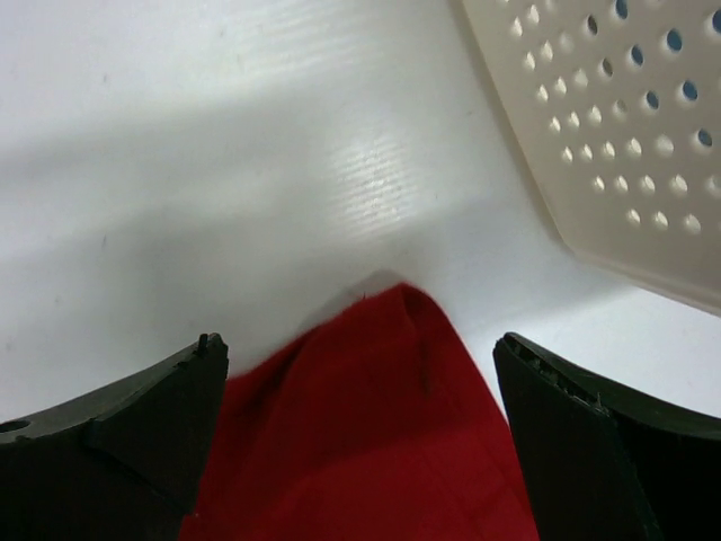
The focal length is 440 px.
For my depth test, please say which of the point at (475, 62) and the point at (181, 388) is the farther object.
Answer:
point at (475, 62)
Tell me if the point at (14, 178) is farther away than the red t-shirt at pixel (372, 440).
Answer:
no
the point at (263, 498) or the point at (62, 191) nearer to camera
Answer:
point at (62, 191)
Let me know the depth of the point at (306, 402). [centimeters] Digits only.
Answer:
19
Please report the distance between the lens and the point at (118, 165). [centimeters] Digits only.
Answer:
16
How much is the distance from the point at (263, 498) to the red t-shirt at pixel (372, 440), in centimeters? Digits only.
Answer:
5
